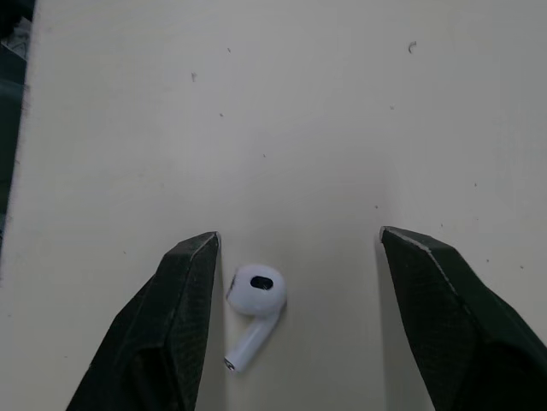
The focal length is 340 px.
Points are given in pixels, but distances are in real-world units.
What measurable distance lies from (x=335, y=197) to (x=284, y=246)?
23mm

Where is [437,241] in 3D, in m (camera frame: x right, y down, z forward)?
(0.040, 0.009, 0.082)

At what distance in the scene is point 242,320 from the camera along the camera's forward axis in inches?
4.02

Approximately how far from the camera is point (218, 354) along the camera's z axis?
0.329 feet

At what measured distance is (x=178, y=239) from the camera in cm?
10.6

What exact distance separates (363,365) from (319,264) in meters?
0.034

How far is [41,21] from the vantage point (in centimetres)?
11.3

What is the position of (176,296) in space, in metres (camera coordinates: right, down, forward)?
(-0.020, 0.018, 0.068)

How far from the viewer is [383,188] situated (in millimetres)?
111

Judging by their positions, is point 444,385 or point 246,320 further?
point 246,320

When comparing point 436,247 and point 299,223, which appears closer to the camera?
point 436,247

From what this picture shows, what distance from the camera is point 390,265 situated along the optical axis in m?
0.100

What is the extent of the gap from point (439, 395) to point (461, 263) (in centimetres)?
2.8

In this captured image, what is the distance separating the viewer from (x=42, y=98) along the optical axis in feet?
0.361

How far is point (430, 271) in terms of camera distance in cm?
7.4

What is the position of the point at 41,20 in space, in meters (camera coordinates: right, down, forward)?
(-0.080, -0.063, 0.113)

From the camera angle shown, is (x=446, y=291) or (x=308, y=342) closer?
(x=446, y=291)

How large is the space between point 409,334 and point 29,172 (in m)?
0.123

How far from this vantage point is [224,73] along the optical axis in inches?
4.48

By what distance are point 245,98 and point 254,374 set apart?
0.288ft

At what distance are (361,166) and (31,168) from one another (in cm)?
10.7
